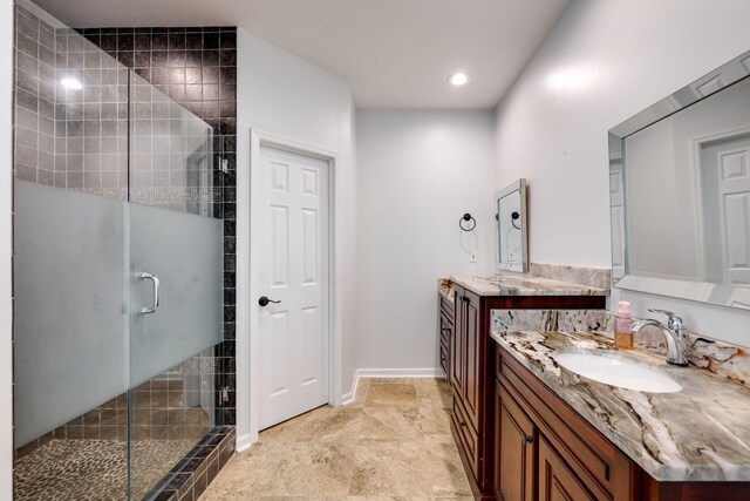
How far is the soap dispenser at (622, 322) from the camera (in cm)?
116.6
